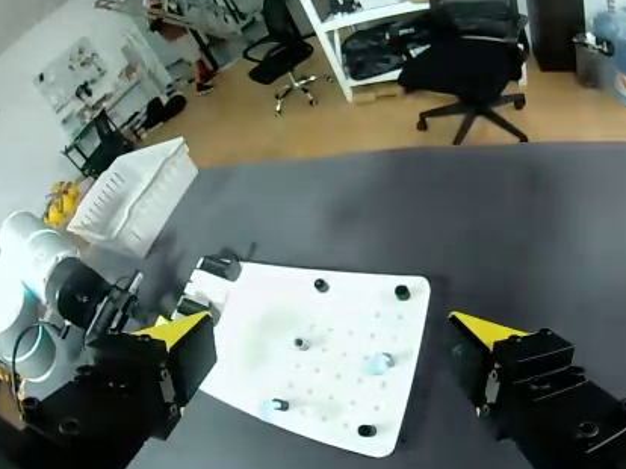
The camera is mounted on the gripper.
The distance separating the board at pixel (328, 354) and the point at (413, 111) is roughly 171.3 cm.
The distance separating the point at (578, 26) and the point at (259, 224) is roughly 200.7 cm.
The distance separating the point at (567, 68) and the point at (165, 214) is roughly 216.1 cm.
The distance separating the point at (508, 453) and the point at (183, 53) is roughly 527.5 cm.
